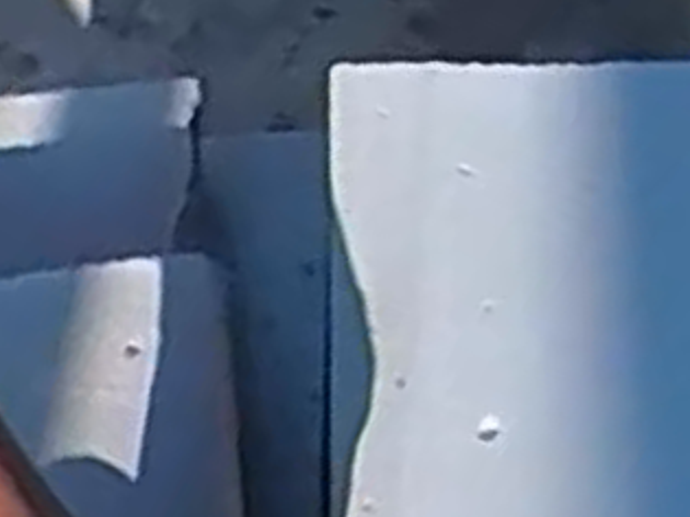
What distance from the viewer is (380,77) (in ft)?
2.613

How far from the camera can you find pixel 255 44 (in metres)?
1.280

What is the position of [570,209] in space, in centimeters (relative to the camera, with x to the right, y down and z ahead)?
(10.3, -2.2, 73.7)

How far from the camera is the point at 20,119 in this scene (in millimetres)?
802

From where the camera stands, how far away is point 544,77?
792 millimetres

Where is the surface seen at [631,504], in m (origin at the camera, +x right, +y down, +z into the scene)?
(0.112, 0.096, 0.627)

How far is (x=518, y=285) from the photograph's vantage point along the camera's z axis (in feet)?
2.305

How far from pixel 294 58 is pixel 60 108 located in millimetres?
465

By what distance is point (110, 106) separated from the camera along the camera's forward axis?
0.797 m

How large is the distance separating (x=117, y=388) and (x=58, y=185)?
23.6 cm

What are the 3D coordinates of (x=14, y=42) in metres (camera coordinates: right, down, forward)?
(-0.265, -0.173, 1.316)

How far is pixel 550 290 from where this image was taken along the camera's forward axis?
27.60 inches

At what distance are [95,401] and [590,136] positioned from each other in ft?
0.982

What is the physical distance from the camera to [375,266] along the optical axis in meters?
0.712

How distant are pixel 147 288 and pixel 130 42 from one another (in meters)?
0.717

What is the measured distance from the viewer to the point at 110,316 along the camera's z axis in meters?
0.604
